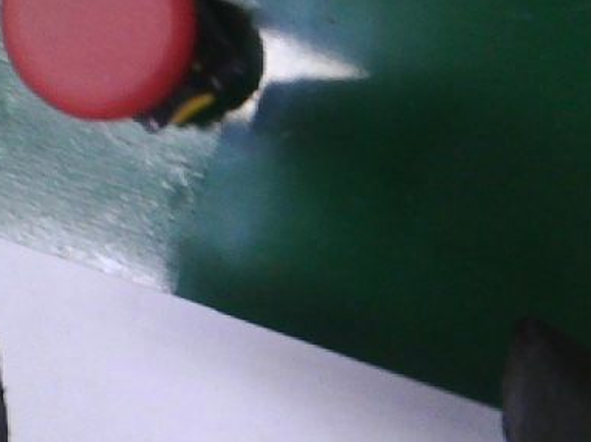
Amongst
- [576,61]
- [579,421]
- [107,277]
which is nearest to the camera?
[579,421]

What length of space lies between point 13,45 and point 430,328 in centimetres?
14.1

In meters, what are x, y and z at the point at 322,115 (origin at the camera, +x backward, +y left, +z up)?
(-0.215, -0.008, 0.030)

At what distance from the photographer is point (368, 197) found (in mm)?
218

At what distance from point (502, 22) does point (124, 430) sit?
0.210m

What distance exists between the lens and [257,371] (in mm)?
301

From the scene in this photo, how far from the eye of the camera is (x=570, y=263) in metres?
0.219

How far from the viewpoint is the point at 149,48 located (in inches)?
5.14

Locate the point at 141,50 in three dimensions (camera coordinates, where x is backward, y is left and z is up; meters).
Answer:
(-0.131, 0.027, 0.030)

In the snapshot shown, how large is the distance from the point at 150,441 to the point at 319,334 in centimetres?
11.8

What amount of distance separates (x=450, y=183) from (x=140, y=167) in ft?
0.292

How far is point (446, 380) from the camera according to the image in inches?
8.88

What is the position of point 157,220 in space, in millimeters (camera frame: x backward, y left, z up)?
(-221, 41, 0)

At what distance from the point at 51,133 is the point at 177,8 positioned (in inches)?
4.02

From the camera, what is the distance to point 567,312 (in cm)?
22.1

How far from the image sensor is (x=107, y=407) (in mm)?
306

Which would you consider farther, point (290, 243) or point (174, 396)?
point (174, 396)

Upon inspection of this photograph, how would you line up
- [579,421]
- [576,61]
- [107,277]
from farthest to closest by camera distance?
[107,277] → [576,61] → [579,421]

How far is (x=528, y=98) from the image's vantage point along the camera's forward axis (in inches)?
8.35

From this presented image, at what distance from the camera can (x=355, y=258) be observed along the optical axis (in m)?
0.221

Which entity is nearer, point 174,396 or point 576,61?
point 576,61
